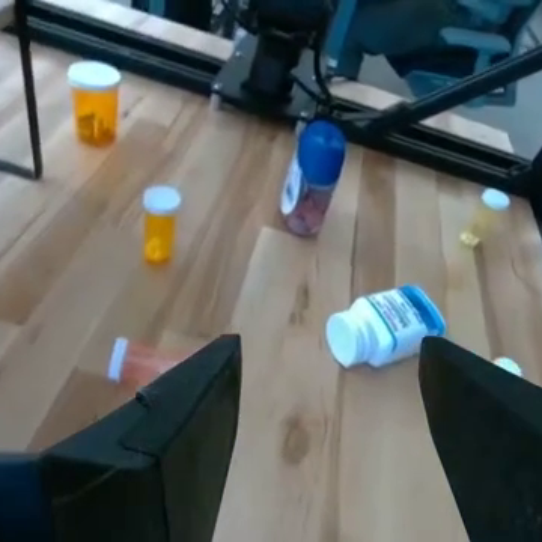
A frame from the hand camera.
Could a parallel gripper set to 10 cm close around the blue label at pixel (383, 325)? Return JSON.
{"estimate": true}

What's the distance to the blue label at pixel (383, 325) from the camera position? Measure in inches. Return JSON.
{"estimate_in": 14}

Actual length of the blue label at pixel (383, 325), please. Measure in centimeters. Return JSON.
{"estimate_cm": 9}

